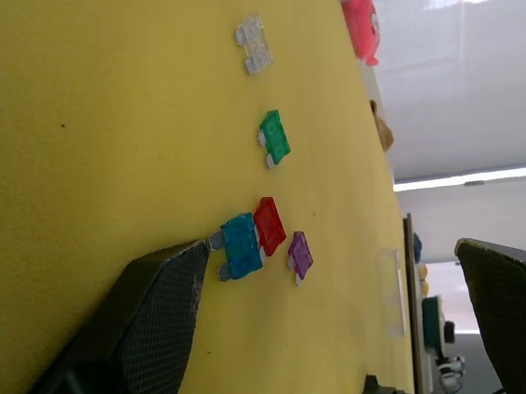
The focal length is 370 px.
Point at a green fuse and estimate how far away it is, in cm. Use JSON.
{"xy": [274, 137], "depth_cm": 15.4}
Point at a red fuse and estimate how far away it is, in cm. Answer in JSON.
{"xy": [270, 226], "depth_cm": 14.0}
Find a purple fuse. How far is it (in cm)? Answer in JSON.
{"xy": [299, 254], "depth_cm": 16.5}
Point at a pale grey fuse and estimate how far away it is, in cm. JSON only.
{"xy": [253, 44], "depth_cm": 14.6}
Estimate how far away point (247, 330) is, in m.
0.119
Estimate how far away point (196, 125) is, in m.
0.107
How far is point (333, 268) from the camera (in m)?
0.227
